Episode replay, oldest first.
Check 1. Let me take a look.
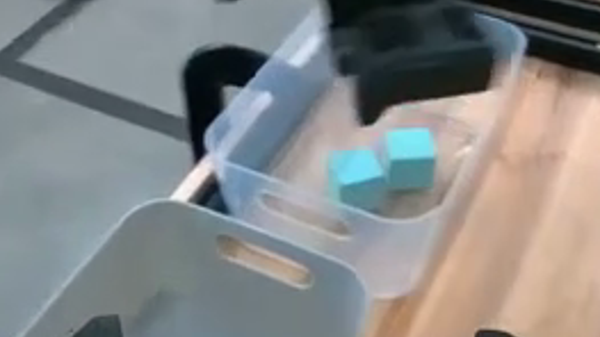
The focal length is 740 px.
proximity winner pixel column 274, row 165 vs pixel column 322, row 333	pixel column 322, row 333
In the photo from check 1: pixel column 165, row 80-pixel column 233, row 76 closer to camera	pixel column 233, row 76
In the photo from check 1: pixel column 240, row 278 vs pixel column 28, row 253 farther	pixel column 28, row 253
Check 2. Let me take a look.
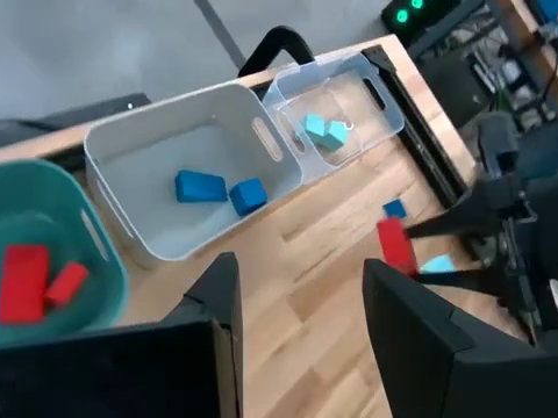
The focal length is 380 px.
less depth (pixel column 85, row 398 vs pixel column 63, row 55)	pixel column 85, row 398
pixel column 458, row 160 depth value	73.8 cm
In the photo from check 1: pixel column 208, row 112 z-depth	57.7 cm
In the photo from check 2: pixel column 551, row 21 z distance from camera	129.8 cm
